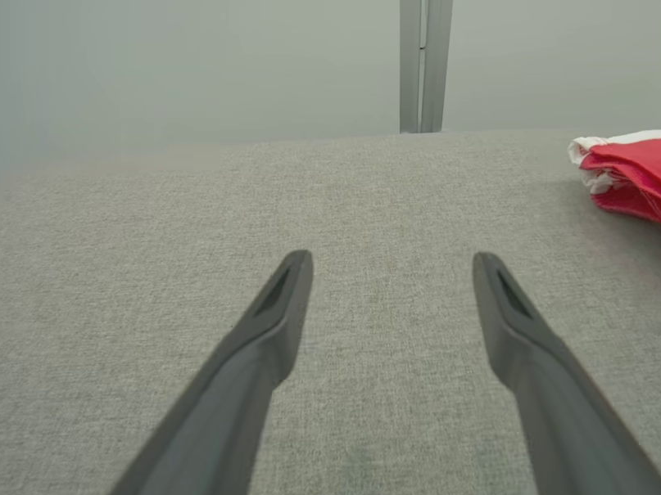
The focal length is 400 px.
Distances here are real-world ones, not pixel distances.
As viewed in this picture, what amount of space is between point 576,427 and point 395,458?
0.335 ft

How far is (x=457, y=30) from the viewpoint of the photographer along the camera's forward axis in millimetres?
604

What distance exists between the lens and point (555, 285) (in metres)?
0.200

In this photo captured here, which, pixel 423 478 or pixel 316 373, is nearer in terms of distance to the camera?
pixel 423 478

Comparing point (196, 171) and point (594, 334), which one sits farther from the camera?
point (196, 171)

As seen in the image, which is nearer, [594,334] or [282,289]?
[282,289]

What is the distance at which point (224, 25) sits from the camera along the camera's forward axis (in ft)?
2.002

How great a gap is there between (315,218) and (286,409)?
0.439ft

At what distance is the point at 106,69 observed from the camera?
2.133 feet

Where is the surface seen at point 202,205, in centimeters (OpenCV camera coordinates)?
(-9.2, -3.1, 30.0)

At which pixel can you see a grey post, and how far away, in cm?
(433, 45), 62.0 cm

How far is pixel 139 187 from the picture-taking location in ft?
1.102

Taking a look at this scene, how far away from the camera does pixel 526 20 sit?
59.2 centimetres

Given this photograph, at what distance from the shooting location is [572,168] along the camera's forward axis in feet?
0.968

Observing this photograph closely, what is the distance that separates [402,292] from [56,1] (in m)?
0.688

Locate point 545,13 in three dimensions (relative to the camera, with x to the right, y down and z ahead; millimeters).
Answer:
(340, -373, 584)

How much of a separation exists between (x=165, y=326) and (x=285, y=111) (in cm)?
55.4

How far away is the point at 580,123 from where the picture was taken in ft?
2.280
